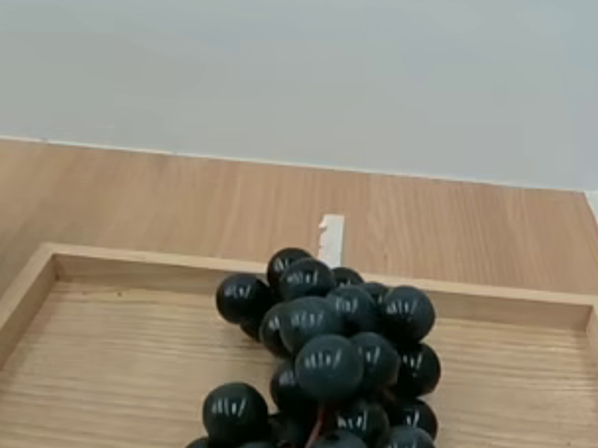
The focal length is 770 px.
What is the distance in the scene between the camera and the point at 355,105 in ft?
1.537

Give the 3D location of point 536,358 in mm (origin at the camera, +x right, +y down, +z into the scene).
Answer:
(104, 59, 323)

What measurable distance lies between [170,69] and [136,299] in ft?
0.570

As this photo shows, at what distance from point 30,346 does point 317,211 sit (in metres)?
0.182

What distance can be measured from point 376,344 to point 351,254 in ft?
0.511

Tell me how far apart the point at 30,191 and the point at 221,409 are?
25.4 cm

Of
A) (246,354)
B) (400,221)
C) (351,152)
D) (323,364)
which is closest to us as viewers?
(323,364)

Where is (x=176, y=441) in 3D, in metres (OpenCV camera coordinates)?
(-0.045, 0.080, 0.278)

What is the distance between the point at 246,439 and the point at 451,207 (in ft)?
0.833

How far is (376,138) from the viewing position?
47.8 centimetres

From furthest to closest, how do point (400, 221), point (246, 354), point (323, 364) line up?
point (400, 221) → point (246, 354) → point (323, 364)

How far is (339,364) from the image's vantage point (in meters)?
0.232

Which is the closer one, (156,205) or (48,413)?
(48,413)

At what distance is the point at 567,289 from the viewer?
384mm

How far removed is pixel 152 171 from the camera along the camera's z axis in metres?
0.477

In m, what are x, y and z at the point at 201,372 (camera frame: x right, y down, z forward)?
(-0.039, 0.060, 0.310)

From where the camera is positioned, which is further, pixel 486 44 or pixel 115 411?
pixel 486 44

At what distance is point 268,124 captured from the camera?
48.2cm

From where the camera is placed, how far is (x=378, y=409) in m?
0.243

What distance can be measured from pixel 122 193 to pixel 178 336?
148 millimetres

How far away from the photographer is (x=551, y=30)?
17.06 inches

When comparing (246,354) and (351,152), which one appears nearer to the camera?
(246,354)

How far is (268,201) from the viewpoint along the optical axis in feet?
1.483
